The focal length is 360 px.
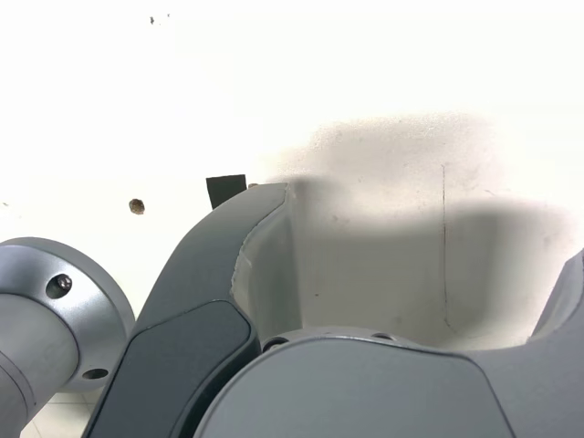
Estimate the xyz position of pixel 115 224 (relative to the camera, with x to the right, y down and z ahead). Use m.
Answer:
(-0.094, 0.003, 0.193)

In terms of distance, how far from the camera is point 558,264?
16.9 centimetres

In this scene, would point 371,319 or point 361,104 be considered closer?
point 361,104

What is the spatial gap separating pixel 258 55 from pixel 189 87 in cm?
3.5

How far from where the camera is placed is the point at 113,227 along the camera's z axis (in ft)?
0.634

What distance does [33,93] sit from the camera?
0.173m

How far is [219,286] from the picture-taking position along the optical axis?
7.9 centimetres

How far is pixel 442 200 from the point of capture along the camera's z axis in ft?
0.544

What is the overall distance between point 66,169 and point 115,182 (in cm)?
2.8

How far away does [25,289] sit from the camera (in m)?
0.194

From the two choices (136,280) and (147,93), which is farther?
(136,280)

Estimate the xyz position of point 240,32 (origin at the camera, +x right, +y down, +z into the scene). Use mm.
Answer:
(-21, -80, 151)

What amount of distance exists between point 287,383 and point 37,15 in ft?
0.635

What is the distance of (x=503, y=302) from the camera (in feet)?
0.591

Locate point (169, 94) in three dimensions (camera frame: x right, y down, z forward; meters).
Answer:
(-0.056, -0.058, 0.164)

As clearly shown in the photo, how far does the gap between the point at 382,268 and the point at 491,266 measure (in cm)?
5.2

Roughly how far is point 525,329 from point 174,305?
0.614ft

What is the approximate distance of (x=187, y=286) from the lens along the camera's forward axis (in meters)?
0.080

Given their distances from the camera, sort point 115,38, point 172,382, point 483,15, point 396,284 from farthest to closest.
1. point 396,284
2. point 115,38
3. point 483,15
4. point 172,382

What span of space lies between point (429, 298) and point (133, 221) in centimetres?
16.1

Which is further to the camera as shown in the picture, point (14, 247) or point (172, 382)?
point (14, 247)

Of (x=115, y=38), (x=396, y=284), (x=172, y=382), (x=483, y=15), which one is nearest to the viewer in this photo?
(x=172, y=382)

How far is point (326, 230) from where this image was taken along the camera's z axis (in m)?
0.178
